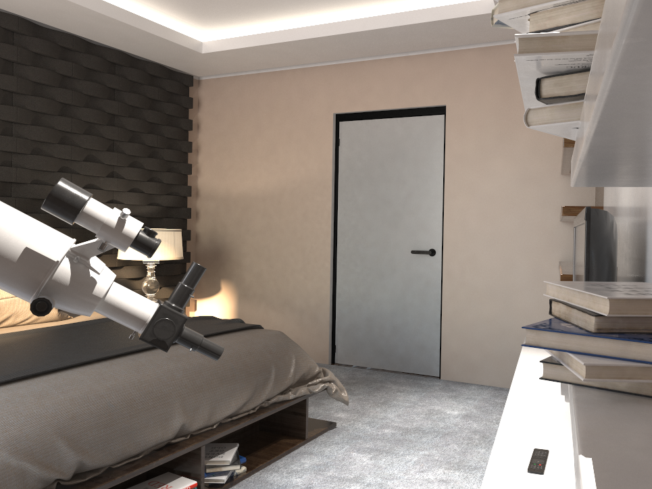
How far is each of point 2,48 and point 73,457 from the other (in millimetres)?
3118

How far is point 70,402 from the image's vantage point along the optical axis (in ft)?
6.99

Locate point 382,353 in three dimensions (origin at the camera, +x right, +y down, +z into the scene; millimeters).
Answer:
(454, 882, 4800)

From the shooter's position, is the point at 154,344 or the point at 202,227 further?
the point at 202,227

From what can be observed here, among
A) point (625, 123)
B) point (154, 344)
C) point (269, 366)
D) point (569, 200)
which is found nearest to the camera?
point (625, 123)

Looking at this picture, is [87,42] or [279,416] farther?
[87,42]

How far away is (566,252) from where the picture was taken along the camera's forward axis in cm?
397

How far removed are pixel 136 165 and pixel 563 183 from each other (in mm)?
3378

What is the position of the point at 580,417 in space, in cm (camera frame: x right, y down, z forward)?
(27, 18, 61)

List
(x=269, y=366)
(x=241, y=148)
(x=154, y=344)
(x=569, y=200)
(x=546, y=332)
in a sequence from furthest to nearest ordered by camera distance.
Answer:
(x=241, y=148) → (x=569, y=200) → (x=269, y=366) → (x=154, y=344) → (x=546, y=332)

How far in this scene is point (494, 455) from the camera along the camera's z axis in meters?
1.94

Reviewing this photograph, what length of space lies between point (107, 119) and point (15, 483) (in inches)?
136

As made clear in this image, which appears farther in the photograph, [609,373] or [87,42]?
[87,42]

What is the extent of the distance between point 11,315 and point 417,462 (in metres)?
2.09

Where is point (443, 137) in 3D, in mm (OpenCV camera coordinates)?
(904, -825, 4492)

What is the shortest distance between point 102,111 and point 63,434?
3.27 m

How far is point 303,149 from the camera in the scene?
16.8 feet

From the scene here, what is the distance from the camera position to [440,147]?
14.8 ft

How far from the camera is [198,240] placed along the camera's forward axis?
5751mm

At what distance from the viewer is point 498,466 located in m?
1.85

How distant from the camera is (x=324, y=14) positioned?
431cm

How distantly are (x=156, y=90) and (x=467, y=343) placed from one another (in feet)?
10.8

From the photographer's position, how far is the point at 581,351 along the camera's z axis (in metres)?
0.70
